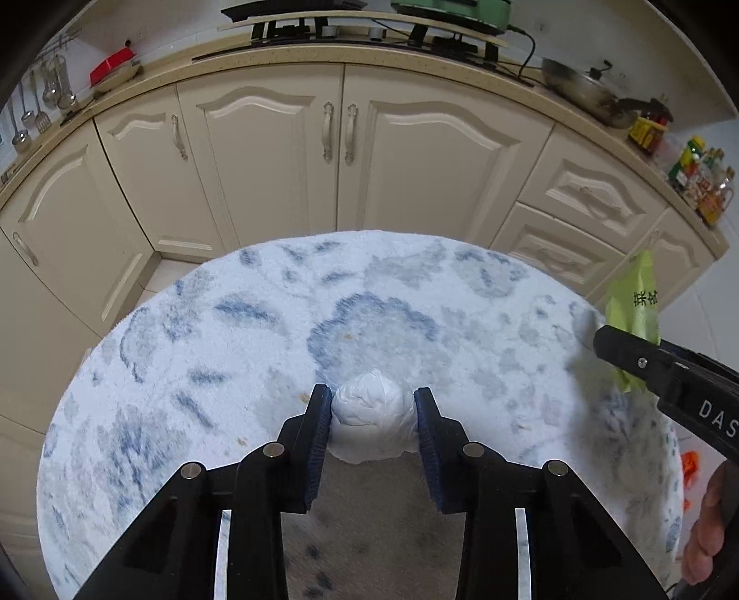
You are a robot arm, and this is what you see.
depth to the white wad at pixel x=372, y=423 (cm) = 10
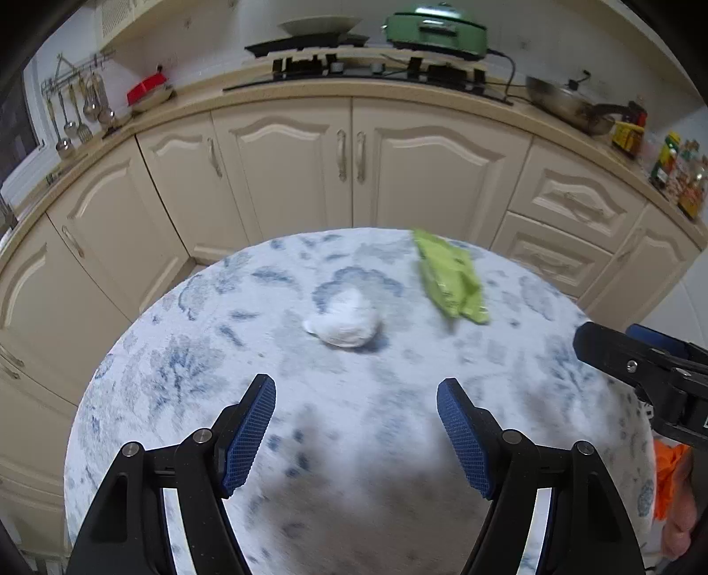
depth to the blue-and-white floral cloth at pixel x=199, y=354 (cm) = 19
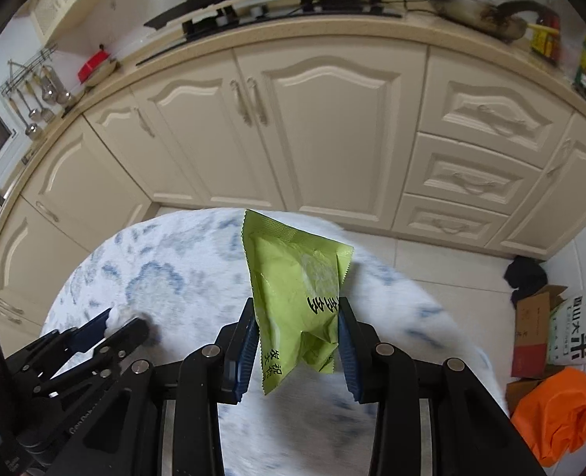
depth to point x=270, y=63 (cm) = 42
